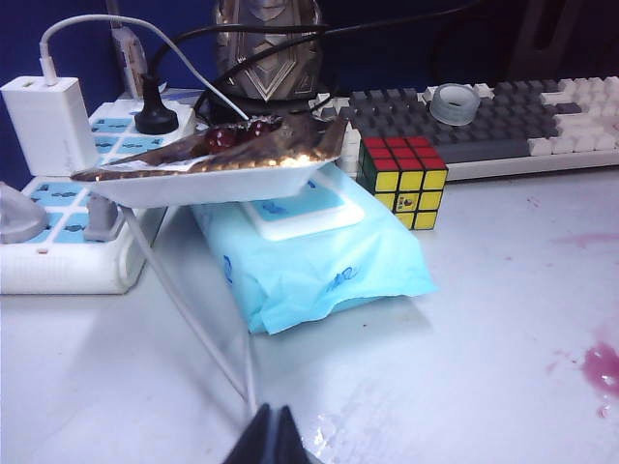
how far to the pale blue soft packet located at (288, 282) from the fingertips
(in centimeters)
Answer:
The pale blue soft packet located at (288, 282) is 14.3 cm away.
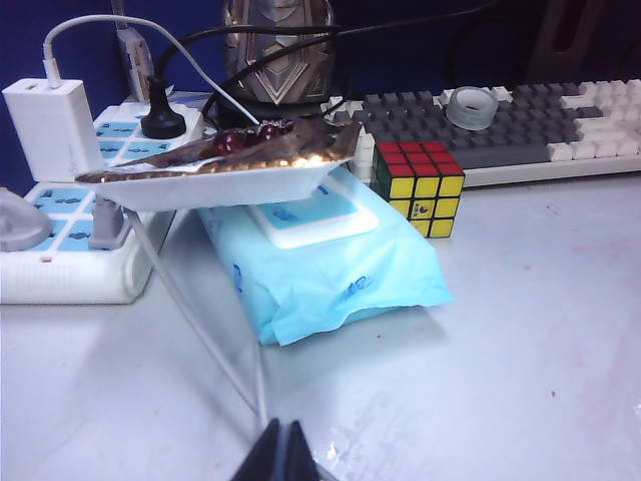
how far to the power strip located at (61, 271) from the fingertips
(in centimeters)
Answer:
The power strip located at (61, 271) is 23.3 cm away.
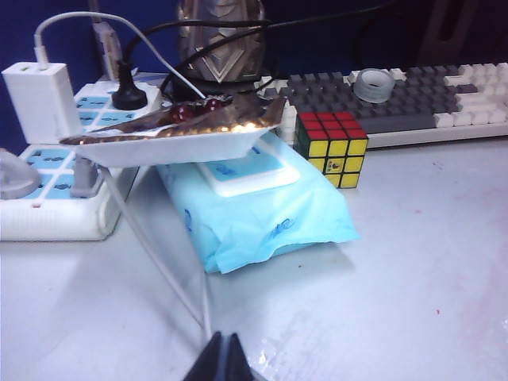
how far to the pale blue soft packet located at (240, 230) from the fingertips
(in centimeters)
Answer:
The pale blue soft packet located at (240, 230) is 14.3 cm away.
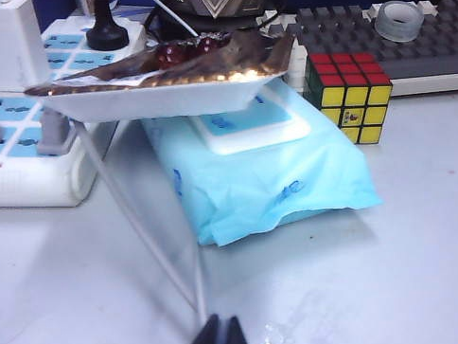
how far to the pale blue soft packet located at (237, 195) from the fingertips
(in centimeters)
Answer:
The pale blue soft packet located at (237, 195) is 14.3 cm away.
